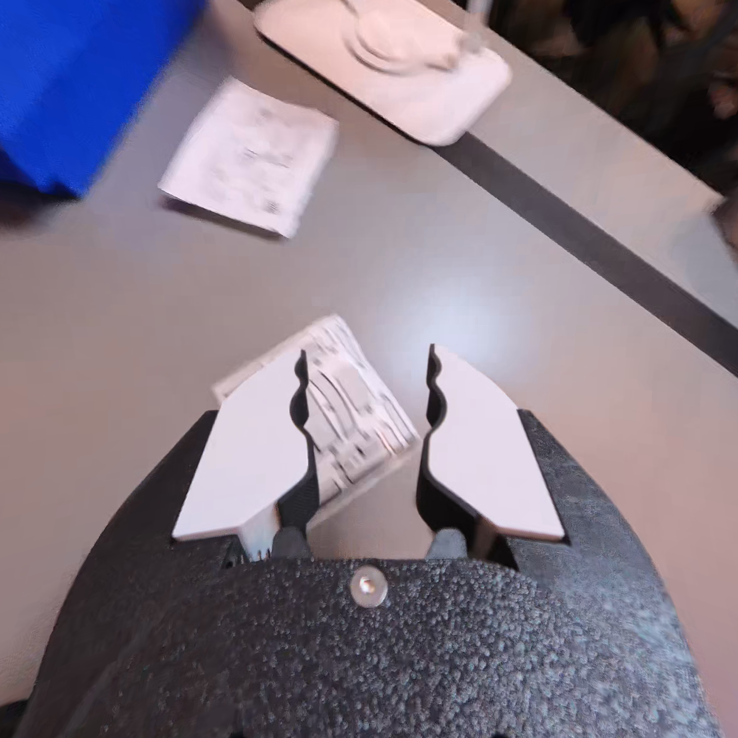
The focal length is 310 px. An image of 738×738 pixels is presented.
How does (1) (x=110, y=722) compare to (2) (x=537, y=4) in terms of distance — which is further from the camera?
(2) (x=537, y=4)

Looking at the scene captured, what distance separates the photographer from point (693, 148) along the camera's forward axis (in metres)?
1.301

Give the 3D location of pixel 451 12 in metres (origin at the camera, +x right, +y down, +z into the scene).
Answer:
(0.094, -0.402, 0.350)

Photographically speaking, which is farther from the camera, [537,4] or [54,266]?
[537,4]

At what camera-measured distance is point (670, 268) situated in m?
0.290

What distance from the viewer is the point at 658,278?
0.934 feet

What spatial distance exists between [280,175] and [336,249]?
80mm

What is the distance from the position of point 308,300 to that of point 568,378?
0.697ft

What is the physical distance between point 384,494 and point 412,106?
35.0 centimetres

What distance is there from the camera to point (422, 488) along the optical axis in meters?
0.075

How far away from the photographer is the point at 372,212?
26.4 cm

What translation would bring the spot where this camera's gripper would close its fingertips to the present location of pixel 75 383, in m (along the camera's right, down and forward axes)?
(-0.187, 0.017, 0.054)

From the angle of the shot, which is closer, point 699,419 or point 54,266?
point 54,266

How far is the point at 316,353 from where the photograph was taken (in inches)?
8.43

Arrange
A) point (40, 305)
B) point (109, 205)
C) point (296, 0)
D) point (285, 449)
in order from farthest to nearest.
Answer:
1. point (296, 0)
2. point (109, 205)
3. point (40, 305)
4. point (285, 449)

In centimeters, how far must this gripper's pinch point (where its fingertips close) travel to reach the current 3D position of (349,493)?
10.7

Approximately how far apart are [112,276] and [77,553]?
6.93 inches

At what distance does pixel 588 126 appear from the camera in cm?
33.0

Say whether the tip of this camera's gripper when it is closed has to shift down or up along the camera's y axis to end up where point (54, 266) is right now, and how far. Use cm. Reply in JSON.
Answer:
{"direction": "up", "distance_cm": 6.3}

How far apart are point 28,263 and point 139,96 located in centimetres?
16.5

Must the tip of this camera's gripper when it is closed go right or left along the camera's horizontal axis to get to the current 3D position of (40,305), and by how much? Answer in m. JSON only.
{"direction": "left", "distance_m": 0.220}

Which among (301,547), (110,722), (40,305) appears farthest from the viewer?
(40,305)

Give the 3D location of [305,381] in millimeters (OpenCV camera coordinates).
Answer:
(-25, 5, 120)

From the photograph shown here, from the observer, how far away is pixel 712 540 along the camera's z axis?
0.223 m

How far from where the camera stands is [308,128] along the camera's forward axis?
0.910ft

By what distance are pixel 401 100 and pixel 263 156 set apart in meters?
0.149

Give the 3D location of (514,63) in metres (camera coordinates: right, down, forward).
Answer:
(0.160, -0.337, 0.342)
